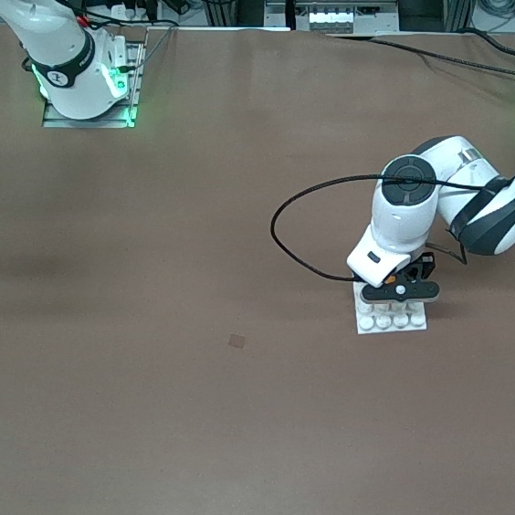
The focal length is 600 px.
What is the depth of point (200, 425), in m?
1.059
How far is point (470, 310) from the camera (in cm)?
113.0
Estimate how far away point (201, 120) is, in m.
1.270
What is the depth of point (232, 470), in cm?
103.4
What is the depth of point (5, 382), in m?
1.085
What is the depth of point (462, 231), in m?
0.805
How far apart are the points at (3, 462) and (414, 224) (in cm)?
81.1
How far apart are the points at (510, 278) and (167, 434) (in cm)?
70.4
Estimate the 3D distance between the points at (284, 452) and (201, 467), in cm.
14.6
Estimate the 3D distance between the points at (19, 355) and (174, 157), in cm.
49.7
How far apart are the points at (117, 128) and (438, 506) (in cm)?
99.5
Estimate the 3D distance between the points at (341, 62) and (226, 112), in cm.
27.8
